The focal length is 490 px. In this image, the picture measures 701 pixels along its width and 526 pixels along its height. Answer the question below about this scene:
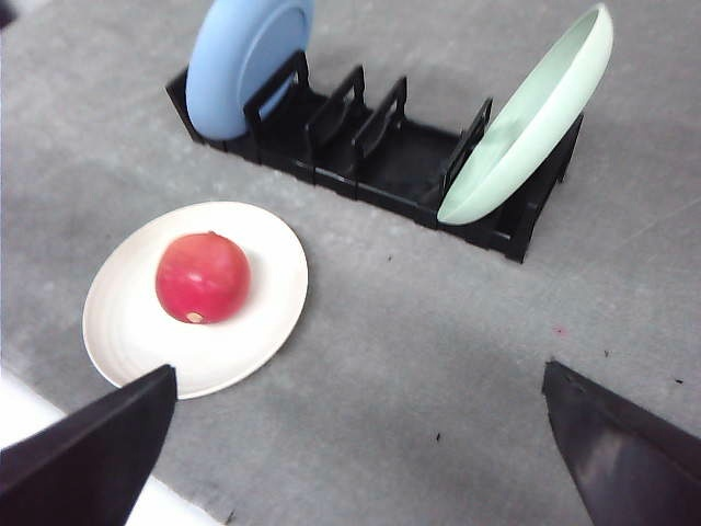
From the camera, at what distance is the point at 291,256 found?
0.464 metres

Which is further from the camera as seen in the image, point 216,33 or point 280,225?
point 280,225

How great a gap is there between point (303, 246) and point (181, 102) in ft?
0.708

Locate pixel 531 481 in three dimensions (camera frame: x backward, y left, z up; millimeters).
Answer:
(-352, -121, -156)

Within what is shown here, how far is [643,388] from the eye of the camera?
37.9 cm

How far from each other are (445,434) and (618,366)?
14.7cm

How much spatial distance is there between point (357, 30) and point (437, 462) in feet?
2.295

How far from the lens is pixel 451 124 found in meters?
0.561

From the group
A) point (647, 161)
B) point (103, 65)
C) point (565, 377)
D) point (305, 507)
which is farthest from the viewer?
point (103, 65)

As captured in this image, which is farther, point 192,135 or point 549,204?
point 192,135

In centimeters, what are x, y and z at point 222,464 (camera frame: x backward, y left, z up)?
(-38.2, 10.5, -15.6)

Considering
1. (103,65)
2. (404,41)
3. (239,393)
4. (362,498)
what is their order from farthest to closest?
1. (103,65)
2. (404,41)
3. (239,393)
4. (362,498)

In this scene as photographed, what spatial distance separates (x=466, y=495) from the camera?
70mm

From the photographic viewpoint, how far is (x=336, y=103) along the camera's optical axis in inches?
20.66

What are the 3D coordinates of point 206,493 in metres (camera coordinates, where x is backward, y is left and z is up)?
(-0.371, 0.114, -0.173)

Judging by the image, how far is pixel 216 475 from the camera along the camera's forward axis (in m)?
0.378

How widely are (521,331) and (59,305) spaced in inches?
17.00

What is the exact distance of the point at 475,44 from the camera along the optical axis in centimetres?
63.7

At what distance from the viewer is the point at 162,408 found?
10.2 cm

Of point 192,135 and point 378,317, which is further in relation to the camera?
point 192,135

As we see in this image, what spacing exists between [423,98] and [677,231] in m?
0.305

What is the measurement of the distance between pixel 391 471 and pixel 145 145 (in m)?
0.606

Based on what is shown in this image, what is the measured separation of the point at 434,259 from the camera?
1.523 feet
